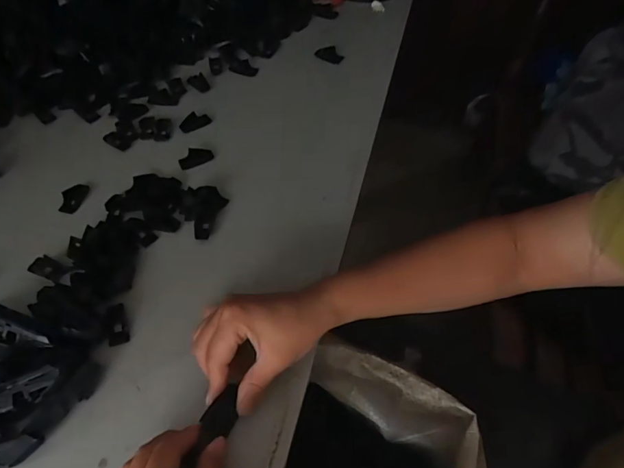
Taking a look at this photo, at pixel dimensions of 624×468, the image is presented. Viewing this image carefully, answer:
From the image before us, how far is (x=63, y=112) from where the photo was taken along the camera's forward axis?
0.591m

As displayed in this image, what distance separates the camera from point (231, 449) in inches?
12.85

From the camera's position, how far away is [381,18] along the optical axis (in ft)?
2.470

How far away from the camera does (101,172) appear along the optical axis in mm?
518

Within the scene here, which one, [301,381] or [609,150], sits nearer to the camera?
[301,381]

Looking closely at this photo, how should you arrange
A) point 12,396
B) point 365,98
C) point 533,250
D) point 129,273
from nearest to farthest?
point 12,396, point 533,250, point 129,273, point 365,98

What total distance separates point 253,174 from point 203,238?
113 mm

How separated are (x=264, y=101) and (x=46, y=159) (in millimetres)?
292

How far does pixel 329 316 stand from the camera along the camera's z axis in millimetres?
347

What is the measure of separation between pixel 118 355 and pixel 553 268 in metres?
0.374

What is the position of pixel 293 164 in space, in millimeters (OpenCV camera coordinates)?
(-24, -84, 542)

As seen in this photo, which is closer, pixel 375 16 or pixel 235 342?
pixel 235 342

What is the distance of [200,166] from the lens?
0.529 meters

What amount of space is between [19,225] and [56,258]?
74mm

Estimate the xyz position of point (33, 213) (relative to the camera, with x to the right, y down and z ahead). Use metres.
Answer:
(-0.319, -0.024, 0.479)

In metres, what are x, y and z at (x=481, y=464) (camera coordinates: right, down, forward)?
(0.152, 0.209, 0.401)

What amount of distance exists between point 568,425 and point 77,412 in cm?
46.5

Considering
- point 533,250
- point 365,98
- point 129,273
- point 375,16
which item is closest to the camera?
point 533,250

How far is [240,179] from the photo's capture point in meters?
0.517

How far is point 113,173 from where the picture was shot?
1.694ft

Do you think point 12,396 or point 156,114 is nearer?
point 12,396

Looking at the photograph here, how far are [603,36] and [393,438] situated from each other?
2.700 ft

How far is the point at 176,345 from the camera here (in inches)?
14.91
